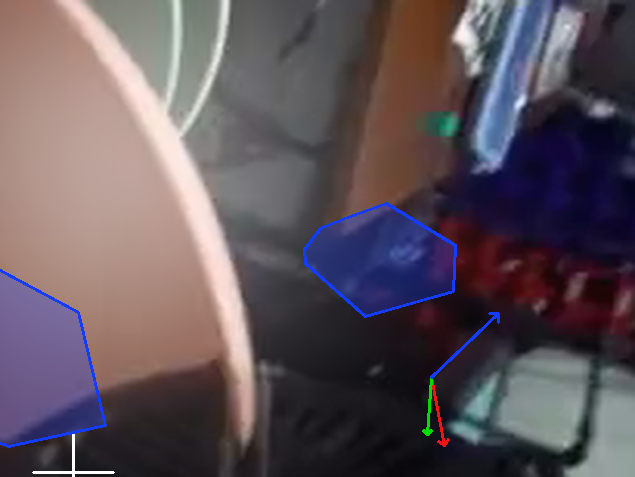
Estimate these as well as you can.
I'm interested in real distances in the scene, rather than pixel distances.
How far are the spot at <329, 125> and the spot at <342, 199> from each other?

The Euclidean distance from the spot at <329, 125> to the spot at <342, 199> measures 7 ft.

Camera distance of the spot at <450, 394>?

The spot at <450, 394> lies at roughly 7 ft from the camera.

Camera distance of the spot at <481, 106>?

The spot at <481, 106> appears at a camera distance of 6 ft.

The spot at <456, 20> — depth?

The spot at <456, 20> sits 5 ft from the camera.

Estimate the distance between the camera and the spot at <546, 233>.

The z-distance from the camera to the spot at <546, 233> is 14 ft.

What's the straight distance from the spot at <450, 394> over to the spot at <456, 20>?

As the crow flies, the spot at <450, 394> to the spot at <456, 20> is 3 ft.

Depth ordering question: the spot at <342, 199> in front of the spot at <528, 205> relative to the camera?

yes

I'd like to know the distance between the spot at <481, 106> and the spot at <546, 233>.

The straight-line distance between the spot at <481, 106> and the spot at <546, 233> is 8 ft.

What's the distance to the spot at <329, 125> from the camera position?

From the lens, the spot at <329, 125> is about 12 ft away.

